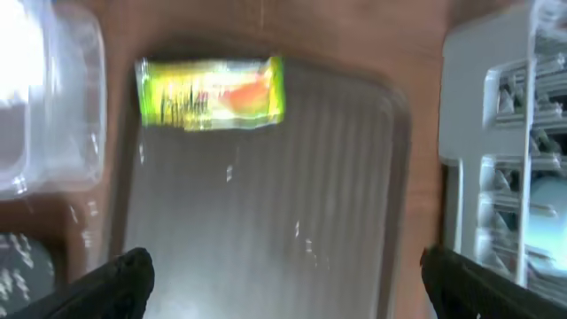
1. Need the yellow-green snack wrapper @ (213, 91)'s length. Don't use digits.
five inches
2. Find the true width of the yellow-green snack wrapper @ (213, 91). Don't use digits.
three inches
3. Could you tell me how far apart the brown serving tray @ (267, 204) and the yellow-green snack wrapper @ (213, 91) really are? Don't use digits.
five inches
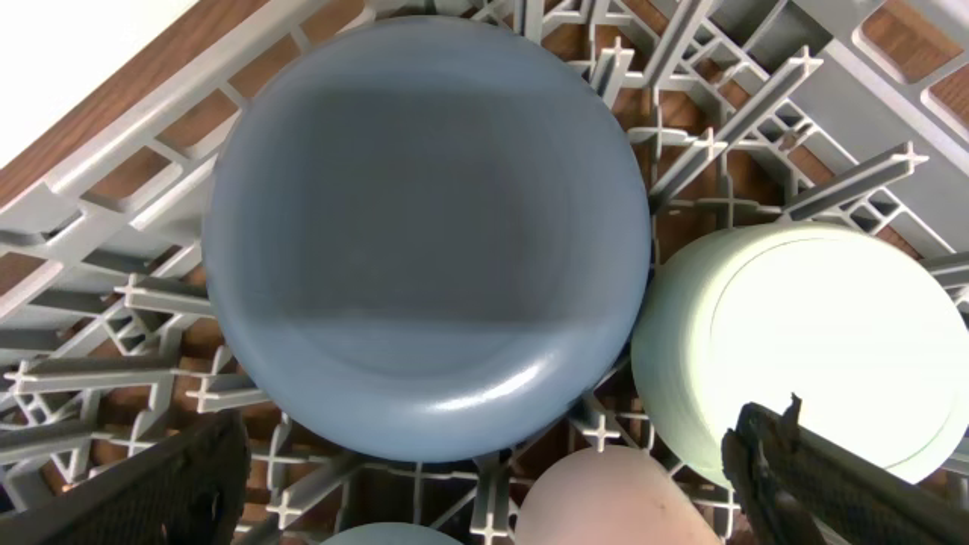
4. Find the true width of the plate @ (424, 227). Don't use digits.
seven inches
